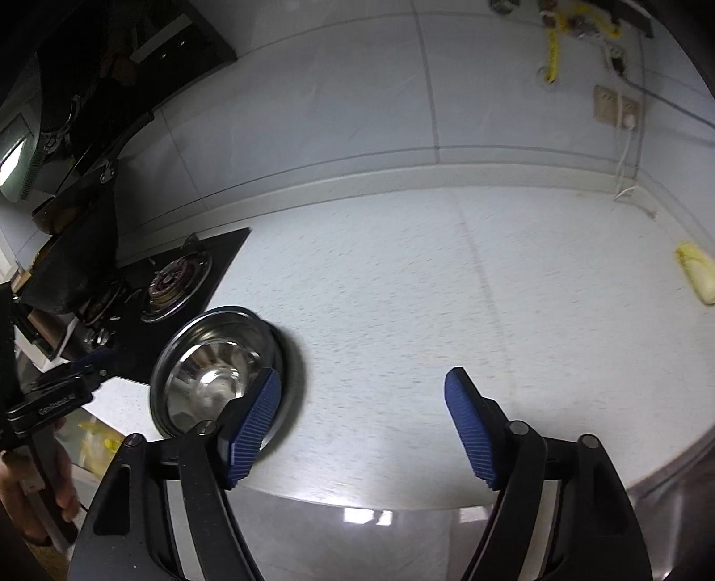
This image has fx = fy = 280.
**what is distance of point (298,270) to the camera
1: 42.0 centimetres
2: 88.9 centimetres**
1

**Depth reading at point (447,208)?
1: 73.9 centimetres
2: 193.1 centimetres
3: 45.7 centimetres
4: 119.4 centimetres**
3

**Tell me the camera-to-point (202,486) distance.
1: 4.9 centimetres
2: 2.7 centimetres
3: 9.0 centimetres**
1

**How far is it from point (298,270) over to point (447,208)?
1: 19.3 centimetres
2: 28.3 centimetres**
2

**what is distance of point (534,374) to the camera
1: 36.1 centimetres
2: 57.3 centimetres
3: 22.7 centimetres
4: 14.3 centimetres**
3

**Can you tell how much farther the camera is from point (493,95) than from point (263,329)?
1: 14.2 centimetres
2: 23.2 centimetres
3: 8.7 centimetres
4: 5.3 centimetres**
3

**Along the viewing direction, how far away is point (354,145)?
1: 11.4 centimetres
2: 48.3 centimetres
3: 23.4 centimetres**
2

